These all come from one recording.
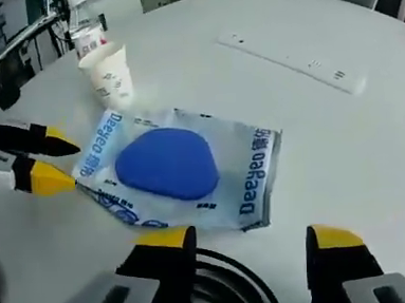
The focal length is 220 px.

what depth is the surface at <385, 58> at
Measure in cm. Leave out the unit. 30.6
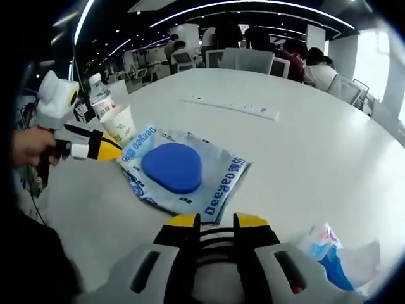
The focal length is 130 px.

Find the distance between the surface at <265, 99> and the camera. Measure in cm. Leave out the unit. 39.4
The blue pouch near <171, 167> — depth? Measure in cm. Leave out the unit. 19.3
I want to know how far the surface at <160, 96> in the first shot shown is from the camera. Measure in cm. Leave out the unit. 32.2
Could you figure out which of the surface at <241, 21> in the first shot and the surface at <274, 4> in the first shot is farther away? surface at <274, 4> in the first shot
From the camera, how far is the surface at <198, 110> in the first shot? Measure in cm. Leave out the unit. 28.5
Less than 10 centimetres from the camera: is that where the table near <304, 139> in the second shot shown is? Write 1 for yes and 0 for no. 0
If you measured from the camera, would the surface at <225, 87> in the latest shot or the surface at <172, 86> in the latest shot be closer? surface at <225, 87> in the latest shot
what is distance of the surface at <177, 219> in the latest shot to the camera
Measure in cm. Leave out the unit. 9.4
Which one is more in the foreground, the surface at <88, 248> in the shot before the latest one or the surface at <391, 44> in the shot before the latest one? surface at <88, 248> in the shot before the latest one
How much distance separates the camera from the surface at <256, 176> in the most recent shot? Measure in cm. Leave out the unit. 19.1
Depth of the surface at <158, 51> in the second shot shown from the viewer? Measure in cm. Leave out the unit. 346.9
